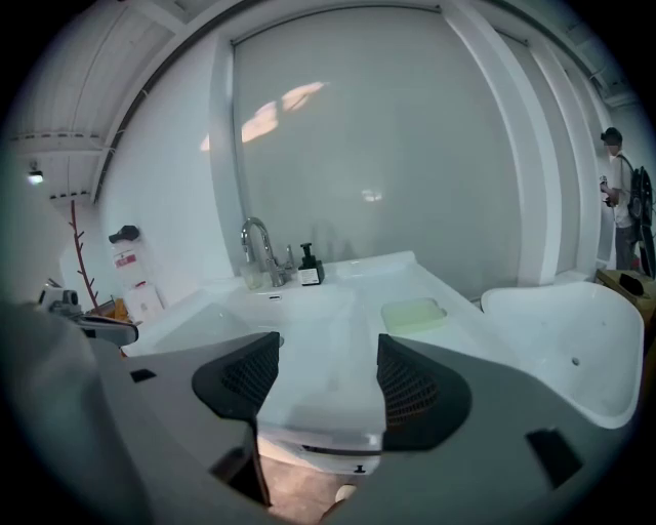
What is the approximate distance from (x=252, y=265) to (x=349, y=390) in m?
0.53

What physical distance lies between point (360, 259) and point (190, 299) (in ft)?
2.56

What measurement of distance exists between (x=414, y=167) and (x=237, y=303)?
0.92 m

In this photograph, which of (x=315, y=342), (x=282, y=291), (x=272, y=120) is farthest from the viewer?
(x=272, y=120)

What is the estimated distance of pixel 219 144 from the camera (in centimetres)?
57.4

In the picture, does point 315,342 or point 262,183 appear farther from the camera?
point 262,183

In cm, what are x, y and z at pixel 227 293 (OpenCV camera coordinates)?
(-44.6, 14.8, 60.0)

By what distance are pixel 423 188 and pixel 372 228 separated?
0.29 meters

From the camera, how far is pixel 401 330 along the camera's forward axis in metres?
0.25

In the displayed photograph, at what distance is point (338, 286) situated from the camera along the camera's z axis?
492mm

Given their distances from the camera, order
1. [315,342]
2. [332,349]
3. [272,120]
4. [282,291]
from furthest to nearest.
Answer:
1. [272,120]
2. [282,291]
3. [315,342]
4. [332,349]

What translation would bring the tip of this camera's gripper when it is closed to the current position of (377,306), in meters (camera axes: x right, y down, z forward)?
(0.124, 0.057, 0.246)

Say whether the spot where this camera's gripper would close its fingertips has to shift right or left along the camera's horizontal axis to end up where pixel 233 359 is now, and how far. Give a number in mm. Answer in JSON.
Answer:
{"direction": "left", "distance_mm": 31}

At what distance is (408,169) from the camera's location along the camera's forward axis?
0.56 m

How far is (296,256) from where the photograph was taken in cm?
74.6

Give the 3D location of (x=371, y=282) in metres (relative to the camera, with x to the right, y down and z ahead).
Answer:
(0.138, 0.072, 0.484)

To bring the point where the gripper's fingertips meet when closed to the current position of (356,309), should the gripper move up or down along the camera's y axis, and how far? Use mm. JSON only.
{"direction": "down", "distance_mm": 94}

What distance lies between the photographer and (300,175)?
64.6 cm

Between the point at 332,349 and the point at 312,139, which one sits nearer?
the point at 332,349

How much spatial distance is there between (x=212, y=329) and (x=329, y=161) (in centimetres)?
84.0

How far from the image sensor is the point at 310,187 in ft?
2.14

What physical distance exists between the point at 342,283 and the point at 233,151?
88.7 centimetres

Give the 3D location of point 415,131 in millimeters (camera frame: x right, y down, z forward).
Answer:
(381, -563, 508)

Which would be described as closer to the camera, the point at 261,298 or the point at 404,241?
the point at 261,298

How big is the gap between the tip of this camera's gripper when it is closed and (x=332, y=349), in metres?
0.35

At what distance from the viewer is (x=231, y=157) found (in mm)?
657

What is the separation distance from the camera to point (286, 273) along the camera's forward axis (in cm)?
54.7
